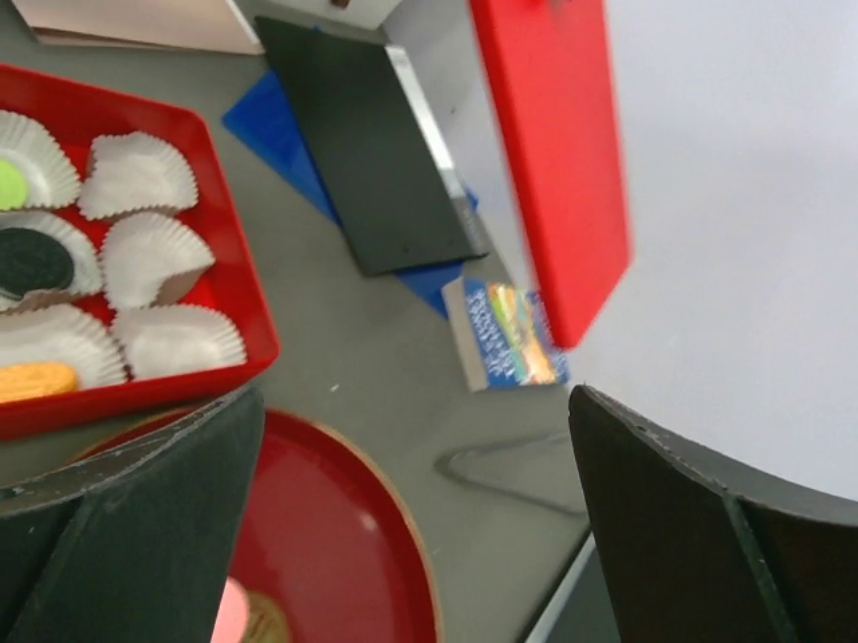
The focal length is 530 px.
Which one, the black cookie seen at column 36, row 261 or the red tray seen at column 78, row 113, is farther from the gripper's fingertips?
Answer: the red tray
Does the orange cookie seen at column 43, row 378 have to move left or right to be centred horizontally in the picture?
Answer: right
In the displayed image, does the red tray seen at column 78, row 113 lie down or up relative to the orange cookie seen at column 43, row 378?
Answer: up
